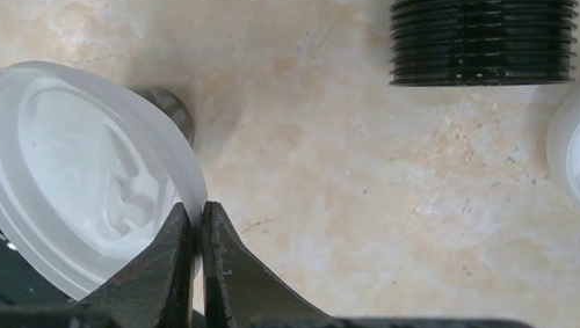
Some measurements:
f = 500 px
(1) Guess how far the spot at pixel (113,125) is from the lens. [mm] Use a full sentence.
Solution: The range from the camera to the spot at pixel (113,125) is 141 mm.
(2) Which sits closer to the camera, the spot at pixel (23,73) or the spot at pixel (446,58), in this frame? Use a full sentence.
Solution: Looking at the spot at pixel (23,73) and the spot at pixel (446,58), what sits nearer the lens is the spot at pixel (23,73).
(3) When you look at this picture and think about how far things are from the camera, which would you say is nearer, the spot at pixel (194,195) or the spot at pixel (399,34)? Use a full sentence.
Solution: For the spot at pixel (194,195) versus the spot at pixel (399,34), closer to the camera is the spot at pixel (194,195).
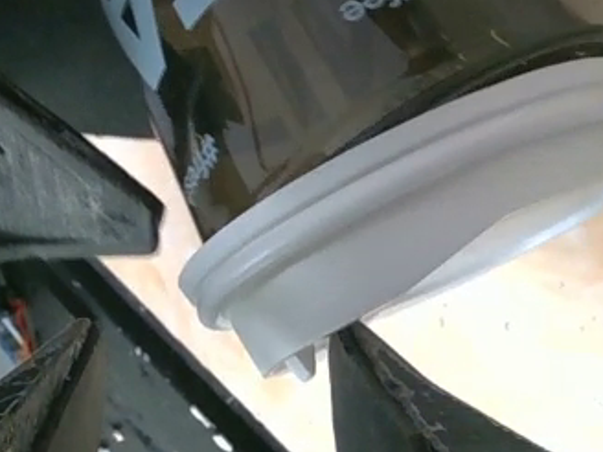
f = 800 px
(4) Guess how far the spot at pixel (182,142) is from the lens. [mm] Use a full sentence.
Solution: The range from the camera to the spot at pixel (182,142) is 139 mm.
(5) Which sits closer to the camera, the spot at pixel (239,283) or the spot at pixel (568,427), in this frame? Use a full sentence.
Solution: Looking at the spot at pixel (239,283) and the spot at pixel (568,427), what sits nearer the lens is the spot at pixel (239,283).
(6) When you look at this picture and think about how far things are from the camera, which would you say is nearer, the spot at pixel (91,282) or the spot at pixel (83,70)? Use a full sentence.
Solution: For the spot at pixel (91,282) versus the spot at pixel (83,70), closer to the camera is the spot at pixel (83,70).
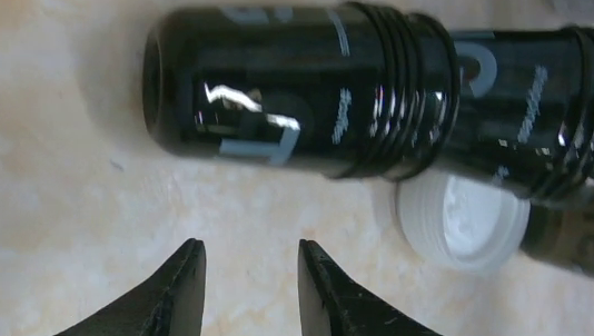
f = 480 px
(7) Guess how far the spot at pixel (511,264) is from the lens. [mm] Use a full sentence.
Solution: The range from the camera to the spot at pixel (511,264) is 421 mm.
(8) Which sits closer to the camera, the spot at pixel (508,223) or the spot at pixel (403,65), in this frame? Use a full sentence.
Solution: Looking at the spot at pixel (508,223) and the spot at pixel (403,65), what sits nearer the lens is the spot at pixel (403,65).
(9) When you look at this picture and think about how far things are from the camera, which would you say is nearer, the spot at pixel (264,80) or the spot at pixel (115,286)? Use a full sentence.
Solution: For the spot at pixel (264,80) versus the spot at pixel (115,286), closer to the camera is the spot at pixel (264,80).
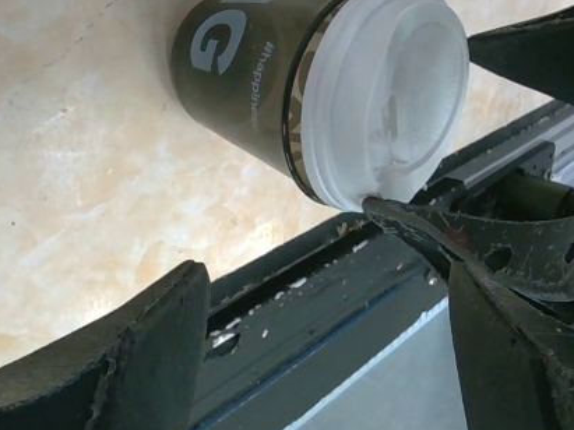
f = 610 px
(10) Guess how far the spot at pixel (428,356) is from the lens. [mm] Use a full sentence.
Solution: The range from the camera to the spot at pixel (428,356) is 583 mm.
(11) Which sits closer to the camera, the spot at pixel (152,310) or the spot at pixel (280,325), in this frame? Use a full sentence.
Solution: Looking at the spot at pixel (152,310) and the spot at pixel (280,325), what sits nearer the lens is the spot at pixel (152,310).
(12) When you look at this picture and think about how far things are from the camera, which would you say is nearer, the spot at pixel (88,9) or the spot at pixel (362,134)? Use a full sentence.
Solution: For the spot at pixel (88,9) versus the spot at pixel (362,134), closer to the camera is the spot at pixel (362,134).
